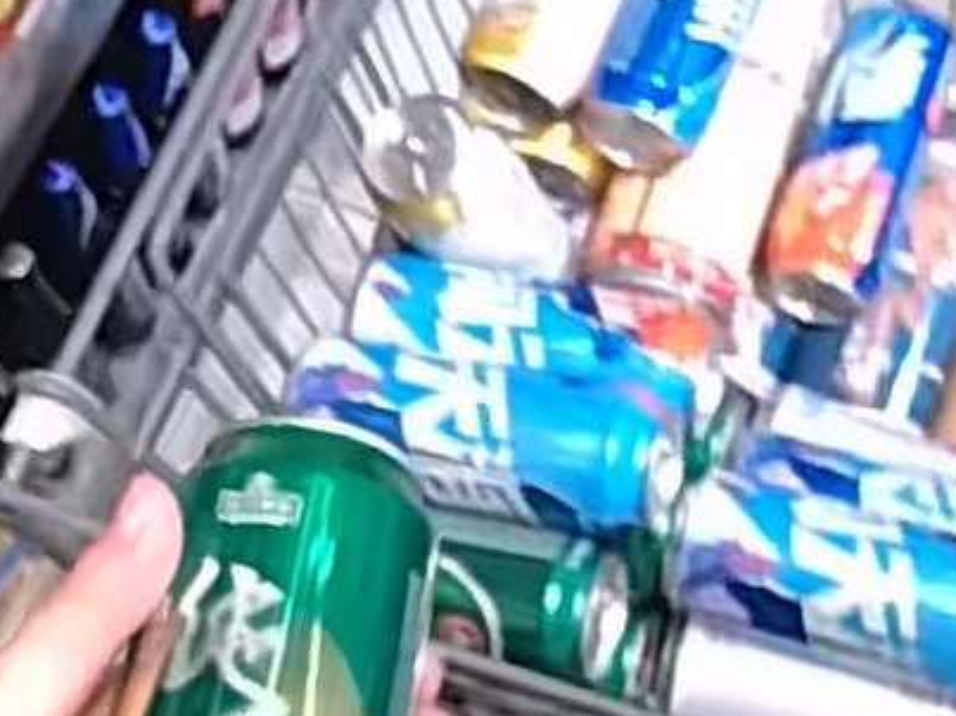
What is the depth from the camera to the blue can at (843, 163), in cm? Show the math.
Edges: (902, 4), (800, 322)
Actual size across the view ≈ 17.7 cm
Size in the image = √((902 − 800)² + (322 − 4)²) = 334 px
Focal length ≈ 1730 px
Distance = focal length × actual size / size in the image = 1730 × 17.7 / 334 = 91.7 cm
